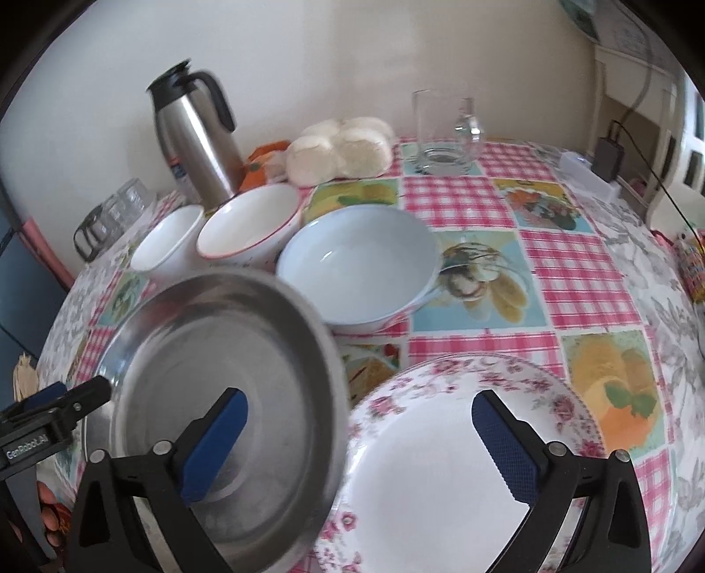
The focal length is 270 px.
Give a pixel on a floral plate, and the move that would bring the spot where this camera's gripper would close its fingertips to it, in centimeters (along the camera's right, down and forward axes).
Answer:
(440, 475), offset (5.0, 6.5, 1.0)

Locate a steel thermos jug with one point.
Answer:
(193, 136)

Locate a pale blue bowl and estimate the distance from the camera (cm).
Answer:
(357, 269), 21.1 cm

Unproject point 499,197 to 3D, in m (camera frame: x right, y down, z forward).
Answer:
(0.174, -0.140, 0.279)

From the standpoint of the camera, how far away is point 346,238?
0.220 metres

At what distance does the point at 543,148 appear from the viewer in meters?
0.357

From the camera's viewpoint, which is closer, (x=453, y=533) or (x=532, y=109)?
(x=453, y=533)

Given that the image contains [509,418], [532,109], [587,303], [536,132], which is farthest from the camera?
[536,132]

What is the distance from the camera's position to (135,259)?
0.255 meters

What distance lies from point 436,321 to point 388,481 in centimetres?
12.3

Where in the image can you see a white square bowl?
[169, 243]

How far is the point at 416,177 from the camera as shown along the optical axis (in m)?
0.331

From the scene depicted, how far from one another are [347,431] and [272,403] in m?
0.062

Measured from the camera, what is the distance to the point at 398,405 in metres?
0.157

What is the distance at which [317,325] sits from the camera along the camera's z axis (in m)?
0.151

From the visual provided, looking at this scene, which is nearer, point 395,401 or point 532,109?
point 395,401

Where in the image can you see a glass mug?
(443, 132)

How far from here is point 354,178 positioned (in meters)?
0.346

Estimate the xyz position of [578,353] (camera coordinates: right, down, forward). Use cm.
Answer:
(17.5, 3.4, 16.0)

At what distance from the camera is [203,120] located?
0.968ft

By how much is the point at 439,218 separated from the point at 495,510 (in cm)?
26.8

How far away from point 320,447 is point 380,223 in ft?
0.552

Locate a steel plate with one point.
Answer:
[220, 388]
